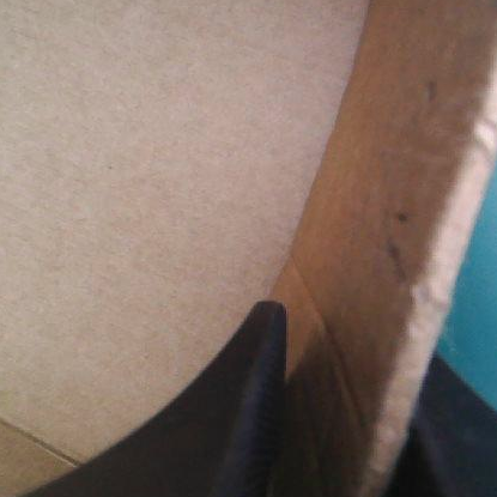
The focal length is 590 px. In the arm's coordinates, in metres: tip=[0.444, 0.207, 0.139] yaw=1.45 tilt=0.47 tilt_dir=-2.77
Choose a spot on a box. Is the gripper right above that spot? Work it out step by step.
Box: pixel (152, 143)
Spot straight below the gripper: (327, 345)
Offset right in the picture ~ -0.062 m
Offset up in the picture ~ 0.048 m
Picture right, in the arm's axes = (cos(yaw), sin(yaw)) = (cos(1.45), sin(1.45)) = (0.121, 0.993)
Picture up, in the arm's axes = (-sin(yaw), cos(yaw)) = (-0.993, 0.121)
Move = offset right * picture right + offset up * picture up = -0.062 * (0.121, 0.993) + 0.048 * (-0.993, 0.121) = (-0.055, -0.056) m
Goal = tip + move = (0.444, 0.207) + (-0.055, -0.056) = (0.389, 0.151) m
Distance to move = sqrt((-0.055)**2 + (-0.056)**2) = 0.078 m
Lined up (within 0.02 m)? 0.078 >= 0.02, so no
